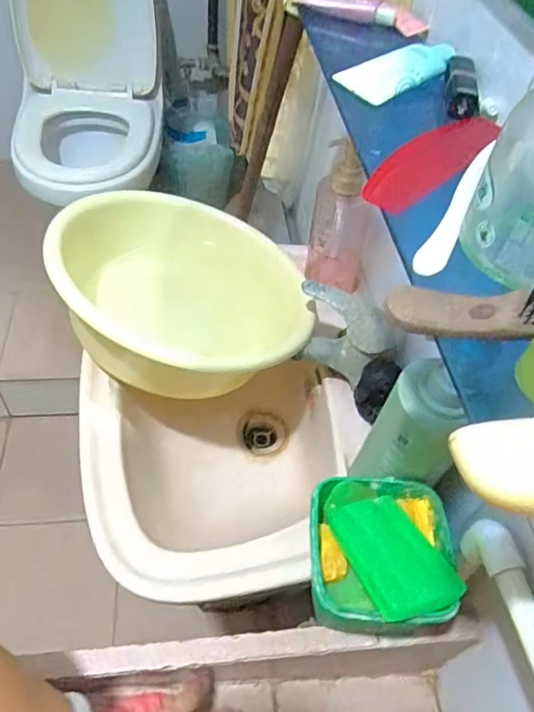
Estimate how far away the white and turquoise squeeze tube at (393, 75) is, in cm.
45.7
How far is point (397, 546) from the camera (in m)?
0.417
